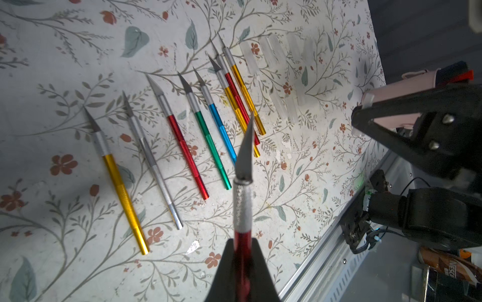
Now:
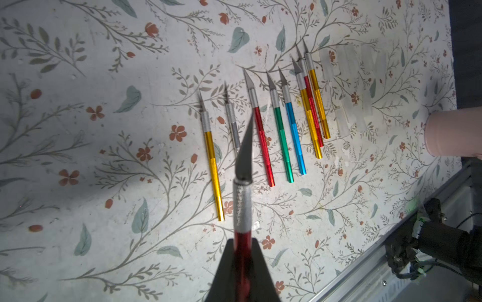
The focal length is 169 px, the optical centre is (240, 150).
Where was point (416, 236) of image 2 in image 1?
[366, 209]
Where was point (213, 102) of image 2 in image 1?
[111, 118]
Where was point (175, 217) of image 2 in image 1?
[79, 266]
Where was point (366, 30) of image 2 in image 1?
[289, 19]
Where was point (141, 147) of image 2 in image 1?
[6, 193]
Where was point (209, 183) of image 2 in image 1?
[122, 215]
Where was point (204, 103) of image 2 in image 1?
[98, 122]
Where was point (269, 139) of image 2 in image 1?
[195, 148]
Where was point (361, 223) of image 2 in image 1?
[314, 210]
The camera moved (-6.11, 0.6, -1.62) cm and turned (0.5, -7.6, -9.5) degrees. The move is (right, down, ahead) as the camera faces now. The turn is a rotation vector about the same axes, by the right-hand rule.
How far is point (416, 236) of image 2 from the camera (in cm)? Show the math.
Match in image 1: (366, 209)
Lens distortion: small, but non-square pixels can throw off triangulation
Estimated depth ≈ 33.1 cm
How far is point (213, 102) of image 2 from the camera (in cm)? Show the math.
Match in image 1: (111, 118)
Lens distortion: small
With the camera's turn undone = (111, 118) rotated by (-0.5, 7.6, 9.5) degrees = (150, 105)
Parallax in x = 150 - 213 = -63 px
Pixels from centre = 150 - 240 = -90 px
Depth = (focal length · move right - pixels from centre · move ahead) / parallax = (169 · (-6.11) - (-90) · (-1.62)) / (-63) = (-1032.59 - 145.8) / (-63) = -1178.39 / (-63) = 18.7 cm
